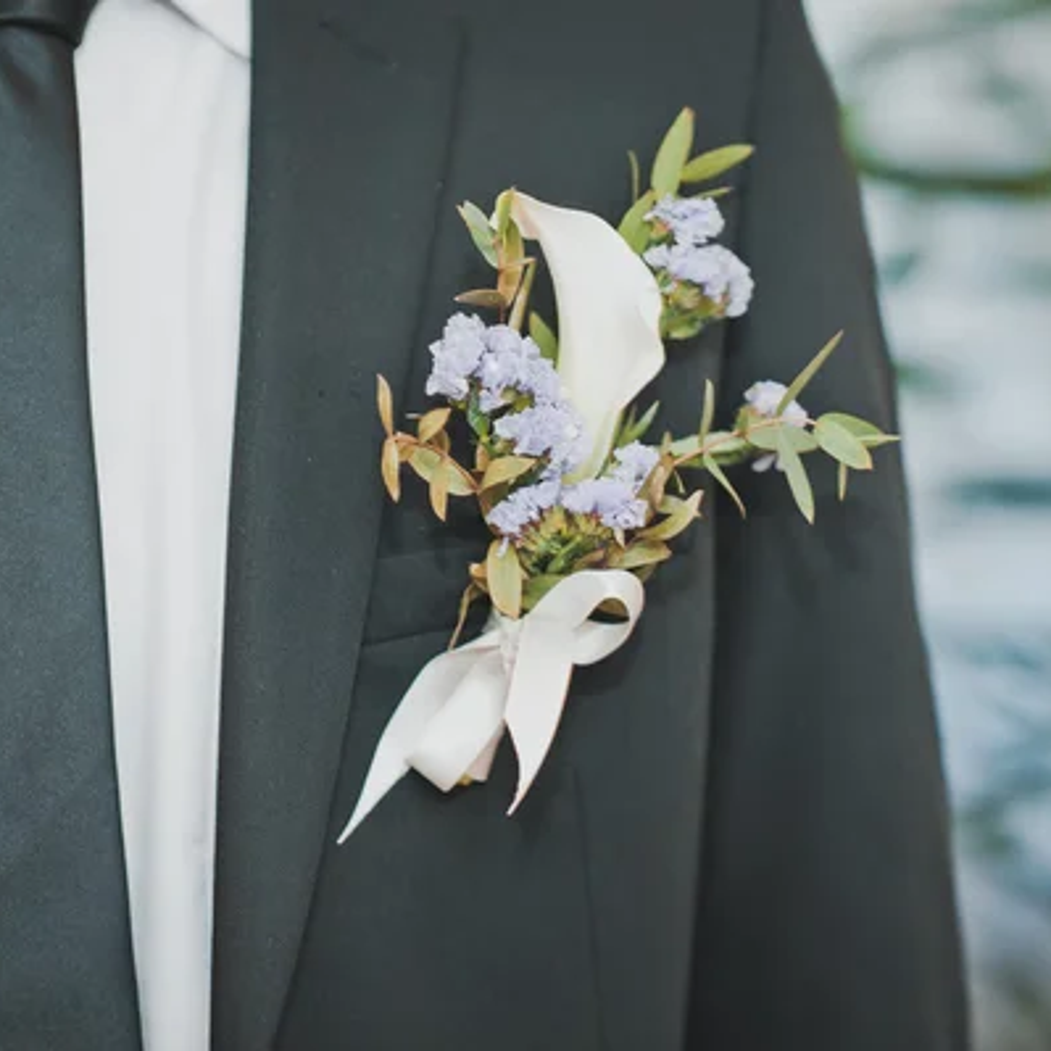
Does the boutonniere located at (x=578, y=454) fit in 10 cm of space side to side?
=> no
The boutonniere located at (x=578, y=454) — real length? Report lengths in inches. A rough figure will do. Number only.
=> 9
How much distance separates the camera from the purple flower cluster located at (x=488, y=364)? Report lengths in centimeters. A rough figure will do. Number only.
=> 56
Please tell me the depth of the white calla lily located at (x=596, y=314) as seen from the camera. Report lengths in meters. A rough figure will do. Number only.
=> 0.59
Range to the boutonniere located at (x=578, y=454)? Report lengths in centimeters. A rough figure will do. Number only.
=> 57
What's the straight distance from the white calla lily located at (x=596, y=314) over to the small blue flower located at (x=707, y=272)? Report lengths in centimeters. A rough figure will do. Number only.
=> 3
